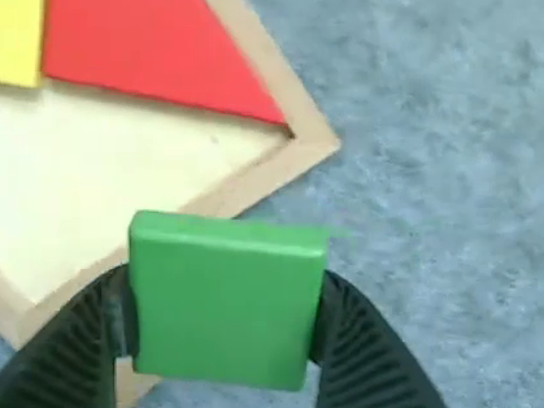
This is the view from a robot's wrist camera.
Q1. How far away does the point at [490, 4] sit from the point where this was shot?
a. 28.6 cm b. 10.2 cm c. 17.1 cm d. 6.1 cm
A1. c

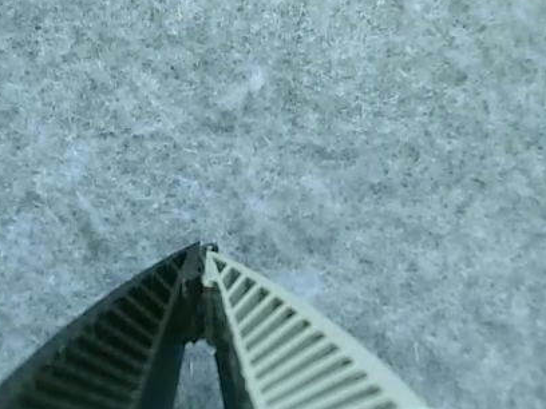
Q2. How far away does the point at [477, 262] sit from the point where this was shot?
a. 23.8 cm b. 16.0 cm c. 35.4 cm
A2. b

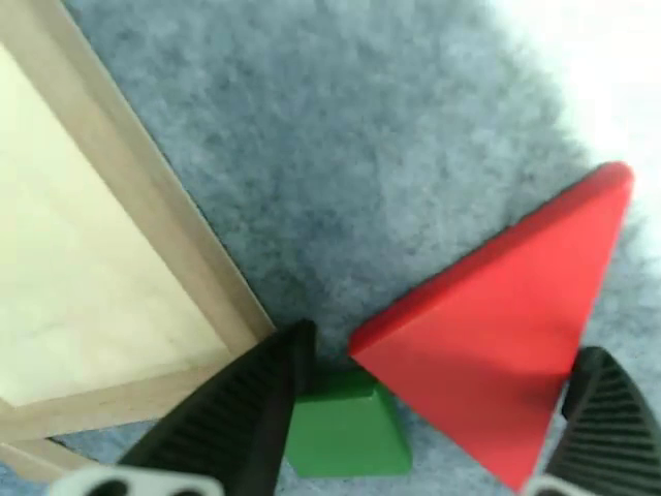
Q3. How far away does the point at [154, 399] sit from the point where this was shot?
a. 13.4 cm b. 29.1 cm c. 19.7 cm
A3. a

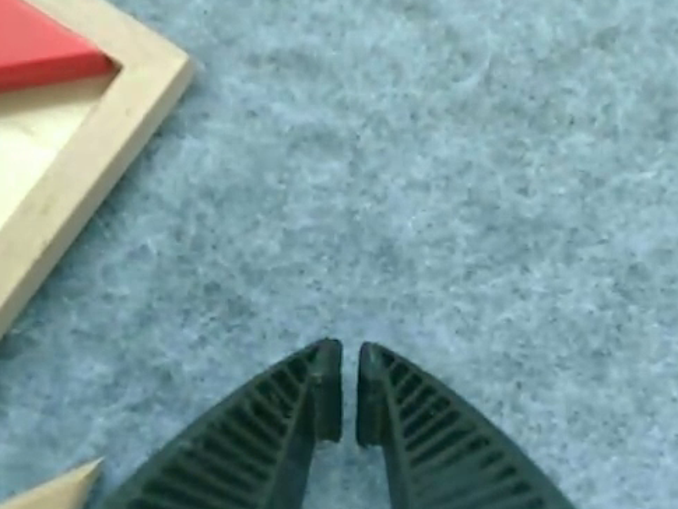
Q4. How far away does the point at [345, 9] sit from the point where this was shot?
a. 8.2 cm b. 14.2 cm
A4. b

